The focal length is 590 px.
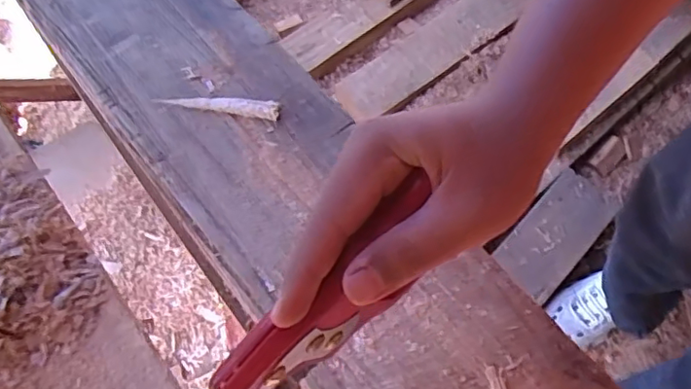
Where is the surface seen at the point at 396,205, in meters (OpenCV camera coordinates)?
(0.022, 0.005, 0.260)

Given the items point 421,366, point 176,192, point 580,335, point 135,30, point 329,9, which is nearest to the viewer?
point 421,366

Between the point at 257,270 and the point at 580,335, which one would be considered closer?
the point at 257,270

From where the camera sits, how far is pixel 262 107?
0.479 m

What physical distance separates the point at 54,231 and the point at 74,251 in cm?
2.1

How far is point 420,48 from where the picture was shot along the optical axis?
1.377 m

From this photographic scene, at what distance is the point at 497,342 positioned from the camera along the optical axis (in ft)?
1.264

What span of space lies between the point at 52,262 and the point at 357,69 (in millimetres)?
1054

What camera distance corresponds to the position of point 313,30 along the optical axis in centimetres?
139.2

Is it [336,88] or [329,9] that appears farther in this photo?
[329,9]

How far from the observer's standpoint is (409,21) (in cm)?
139.3

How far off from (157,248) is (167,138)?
790 mm

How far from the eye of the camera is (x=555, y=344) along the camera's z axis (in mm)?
384

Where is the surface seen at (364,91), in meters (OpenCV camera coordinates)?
(0.041, -0.222, 1.284)

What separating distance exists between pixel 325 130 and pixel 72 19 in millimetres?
271

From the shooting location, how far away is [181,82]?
0.503 m

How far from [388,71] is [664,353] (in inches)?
30.34

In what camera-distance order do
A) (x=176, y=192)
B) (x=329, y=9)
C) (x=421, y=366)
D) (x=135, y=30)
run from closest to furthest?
(x=421, y=366) < (x=176, y=192) < (x=135, y=30) < (x=329, y=9)

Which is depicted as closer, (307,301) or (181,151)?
(307,301)

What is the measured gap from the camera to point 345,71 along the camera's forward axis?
137.7cm

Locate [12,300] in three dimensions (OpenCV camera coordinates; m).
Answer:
(-0.219, 0.069, 0.390)

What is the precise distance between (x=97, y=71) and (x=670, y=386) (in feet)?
2.535

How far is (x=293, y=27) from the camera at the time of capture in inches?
55.58
